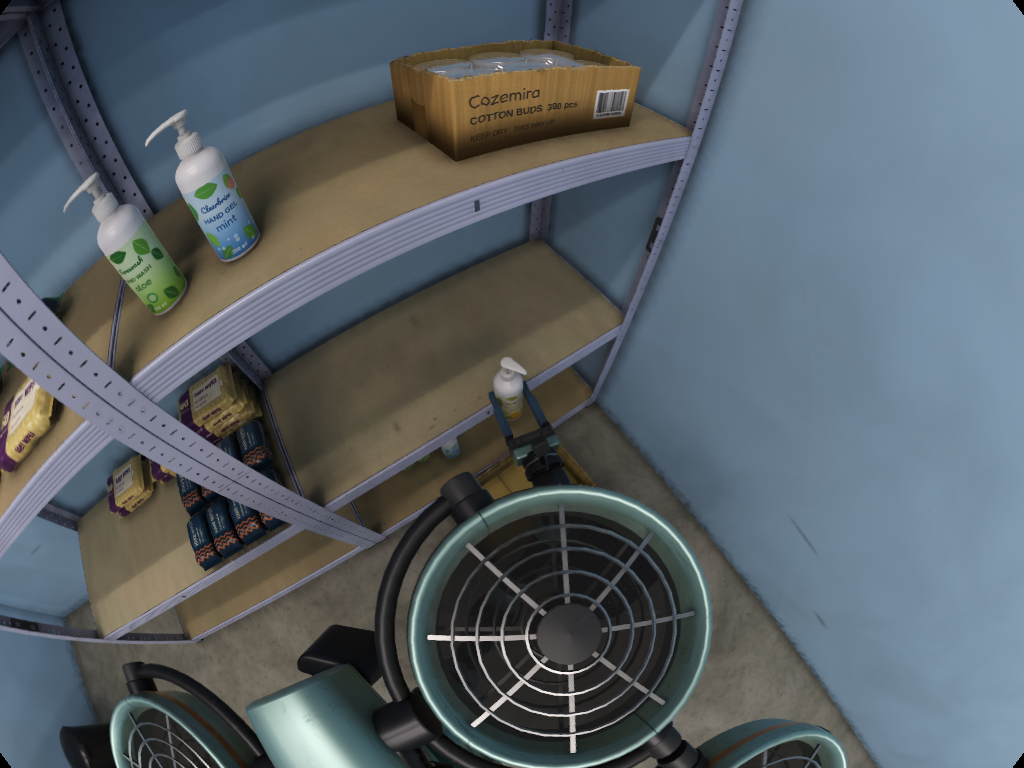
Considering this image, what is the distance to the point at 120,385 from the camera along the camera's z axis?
22.9 centimetres

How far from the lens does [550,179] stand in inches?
16.25

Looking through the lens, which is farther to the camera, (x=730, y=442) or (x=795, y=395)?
(x=730, y=442)

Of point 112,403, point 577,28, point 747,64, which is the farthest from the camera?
point 577,28

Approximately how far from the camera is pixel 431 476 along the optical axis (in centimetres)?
115.9

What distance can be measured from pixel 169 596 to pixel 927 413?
1.580m

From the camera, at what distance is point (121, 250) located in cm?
19.9

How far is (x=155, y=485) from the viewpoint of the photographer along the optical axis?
26.38 inches

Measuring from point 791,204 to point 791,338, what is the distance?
0.250 m

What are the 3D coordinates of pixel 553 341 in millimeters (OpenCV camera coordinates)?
(101, -103, 914)

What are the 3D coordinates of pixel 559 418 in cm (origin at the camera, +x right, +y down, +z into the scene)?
(16.1, 11.7, 127.6)

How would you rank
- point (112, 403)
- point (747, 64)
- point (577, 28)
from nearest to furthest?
point (112, 403) < point (747, 64) < point (577, 28)

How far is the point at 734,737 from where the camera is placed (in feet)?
0.665

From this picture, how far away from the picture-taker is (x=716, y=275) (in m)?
0.660

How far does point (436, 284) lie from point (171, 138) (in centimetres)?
75.3

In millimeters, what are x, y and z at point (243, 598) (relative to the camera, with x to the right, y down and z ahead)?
(-893, 714, 901)

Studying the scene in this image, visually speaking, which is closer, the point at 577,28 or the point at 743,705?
the point at 577,28

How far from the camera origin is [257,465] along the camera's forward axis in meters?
0.690

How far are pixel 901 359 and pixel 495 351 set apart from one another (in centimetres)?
83.9

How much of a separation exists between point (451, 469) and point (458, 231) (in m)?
0.713

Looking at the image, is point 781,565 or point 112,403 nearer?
point 112,403

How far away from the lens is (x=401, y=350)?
890 millimetres

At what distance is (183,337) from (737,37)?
81.4cm
